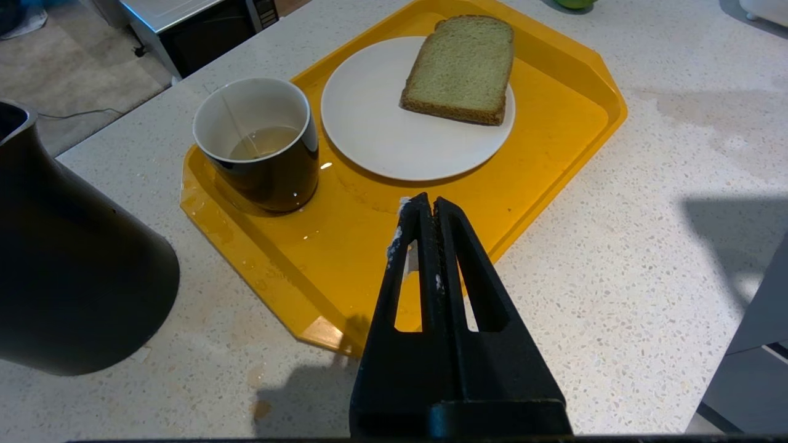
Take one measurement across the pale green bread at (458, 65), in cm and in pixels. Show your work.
Real size ≈ 10.1 cm
Edge pixels: (416, 58), (510, 75)
Apparent size = √((510 − 416)² + (75 − 58)²) = 96 px
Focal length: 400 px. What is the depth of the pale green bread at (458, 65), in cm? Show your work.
Depth = focal length × real size / apparent size = 400 × 10.1 / 96 = 42.1 cm
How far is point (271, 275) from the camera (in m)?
0.319
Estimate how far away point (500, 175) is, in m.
0.395
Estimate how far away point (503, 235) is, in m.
0.362
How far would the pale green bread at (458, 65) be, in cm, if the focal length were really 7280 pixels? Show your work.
Depth = focal length × real size / apparent size = 7280 × 10.1 / 96 = 765.9 cm
